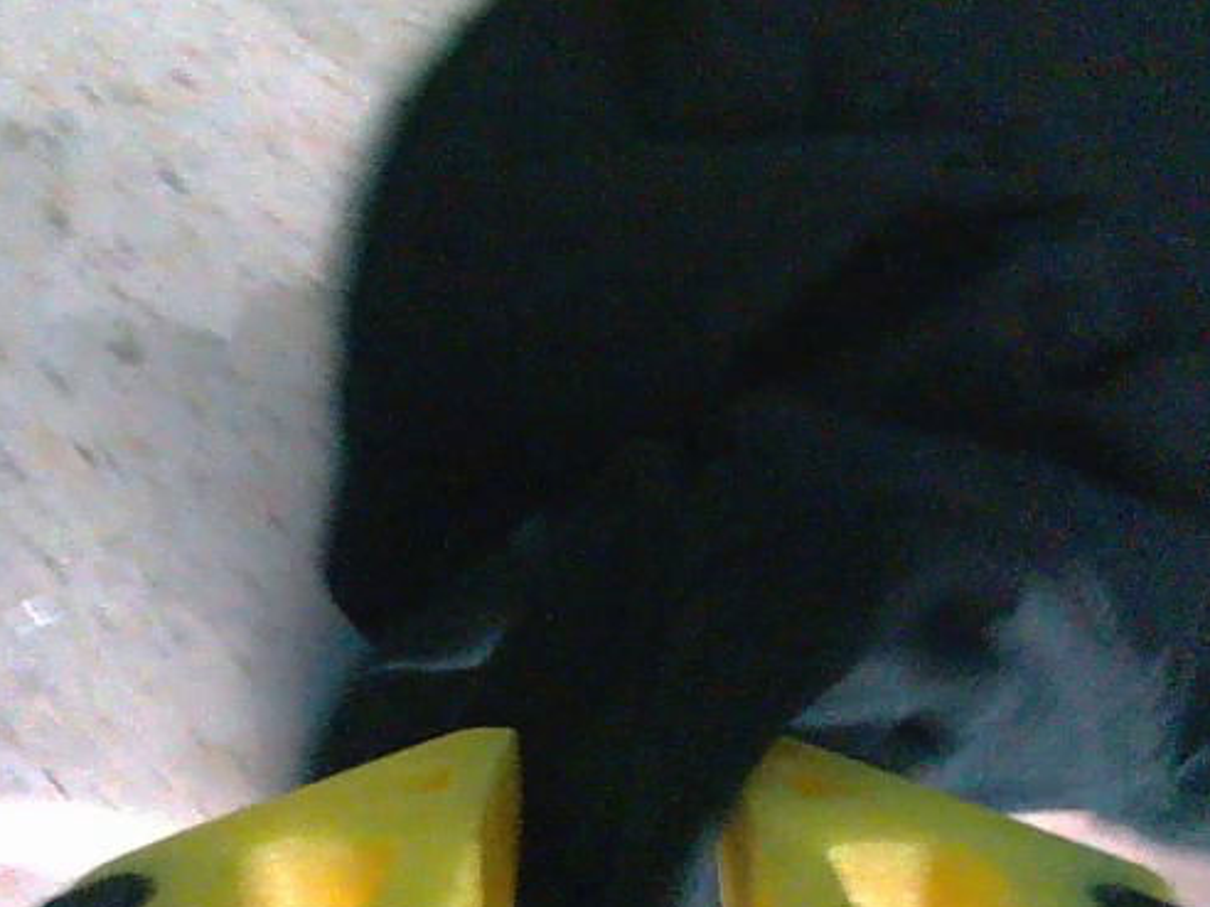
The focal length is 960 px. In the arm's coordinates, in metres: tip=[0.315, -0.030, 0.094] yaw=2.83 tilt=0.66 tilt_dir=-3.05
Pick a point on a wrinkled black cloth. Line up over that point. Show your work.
Wrinkled black cloth: at (827, 256)
Spot straight below the gripper: (330, 541)
Error right in the picture ~ 0.099 m
Error up in the picture ~ 0.045 m
Picture right, in the arm's axes = (cos(yaw), sin(yaw)) = (cos(2.83), sin(2.83)) = (-0.952, 0.307)
Picture up, in the arm's axes = (-sin(yaw), cos(yaw)) = (-0.307, -0.952)
Move = error right * picture right + error up * picture up = 0.099 * (-0.952, 0.307) + 0.045 * (-0.307, -0.952) = (-0.108, -0.012) m
New position = tip + move = (0.315, -0.030) + (-0.108, -0.012) = (0.207, -0.042) m
Length of the move = sqrt((-0.108)**2 + (-0.012)**2) = 0.109 m
Lined up to begin with (within 0.02 m)? 0.109 >= 0.02, so no
